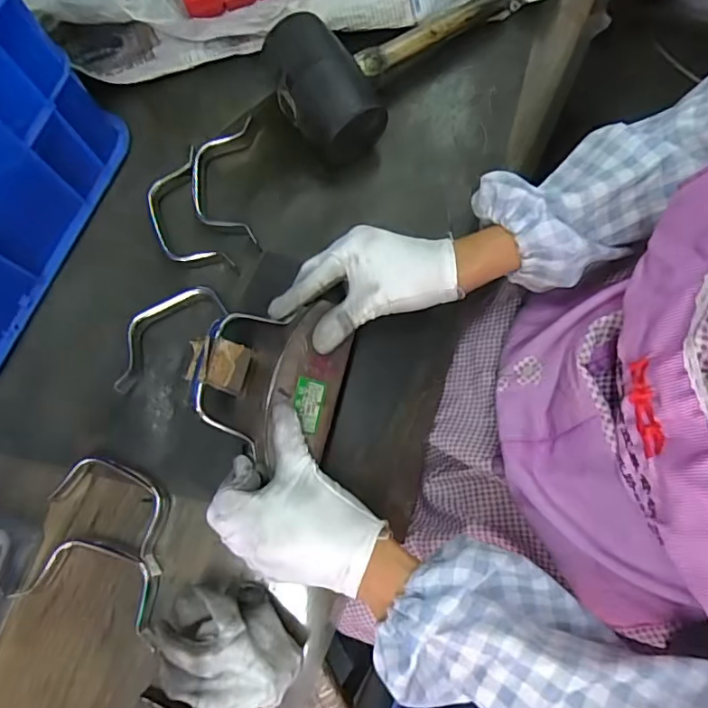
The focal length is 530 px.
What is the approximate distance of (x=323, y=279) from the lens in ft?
1.302

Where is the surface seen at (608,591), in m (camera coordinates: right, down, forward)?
(0.191, 0.179, 0.400)

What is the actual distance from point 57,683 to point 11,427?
20.5cm

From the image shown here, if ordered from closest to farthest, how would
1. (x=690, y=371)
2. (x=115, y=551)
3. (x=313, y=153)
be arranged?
1. (x=690, y=371)
2. (x=115, y=551)
3. (x=313, y=153)

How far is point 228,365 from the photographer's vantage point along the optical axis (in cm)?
35.3

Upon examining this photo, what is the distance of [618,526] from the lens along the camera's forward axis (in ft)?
1.222

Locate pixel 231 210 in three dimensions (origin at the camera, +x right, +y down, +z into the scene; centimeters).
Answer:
(-11.4, -13.3, 49.4)

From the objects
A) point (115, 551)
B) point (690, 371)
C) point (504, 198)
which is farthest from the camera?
point (115, 551)

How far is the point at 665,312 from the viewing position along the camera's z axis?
272 mm

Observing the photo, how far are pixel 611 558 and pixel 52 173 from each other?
516 millimetres

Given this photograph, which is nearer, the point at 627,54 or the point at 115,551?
the point at 115,551

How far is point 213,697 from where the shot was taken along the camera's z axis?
35.0 centimetres

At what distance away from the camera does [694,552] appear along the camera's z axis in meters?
0.260

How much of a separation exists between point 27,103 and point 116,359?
20.5cm

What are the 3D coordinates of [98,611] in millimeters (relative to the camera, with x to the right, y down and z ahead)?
(-202, 205, 422)

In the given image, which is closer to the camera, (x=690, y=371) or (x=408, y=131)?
(x=690, y=371)

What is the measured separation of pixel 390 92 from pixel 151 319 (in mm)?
308

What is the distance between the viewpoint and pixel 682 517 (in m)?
0.263

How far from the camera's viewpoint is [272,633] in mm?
383

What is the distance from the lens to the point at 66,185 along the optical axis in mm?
449

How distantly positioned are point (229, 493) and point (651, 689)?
10.61 inches

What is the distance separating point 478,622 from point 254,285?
1.031 ft
